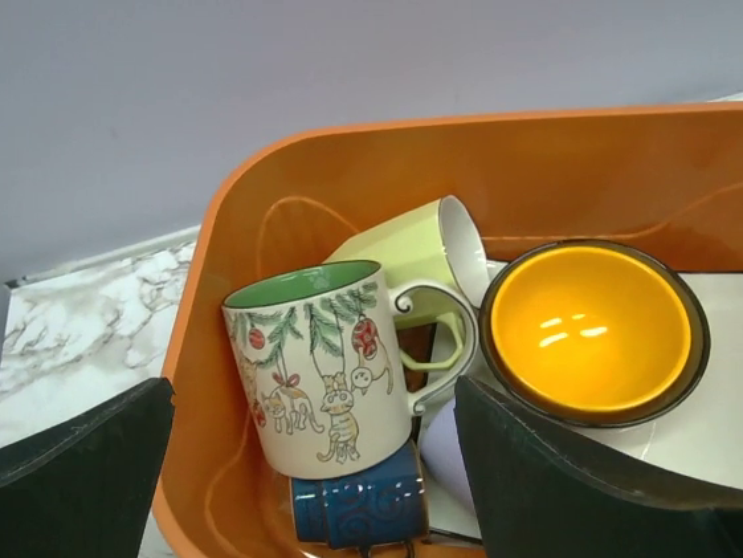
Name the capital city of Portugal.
Lisbon
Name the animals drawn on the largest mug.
Cats
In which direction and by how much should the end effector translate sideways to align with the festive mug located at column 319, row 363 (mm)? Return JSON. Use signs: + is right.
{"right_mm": 1}
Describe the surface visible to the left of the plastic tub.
It is a white surface with grey marble-like veining.
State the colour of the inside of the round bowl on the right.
The inside of the bowl is bright yellow-orange.
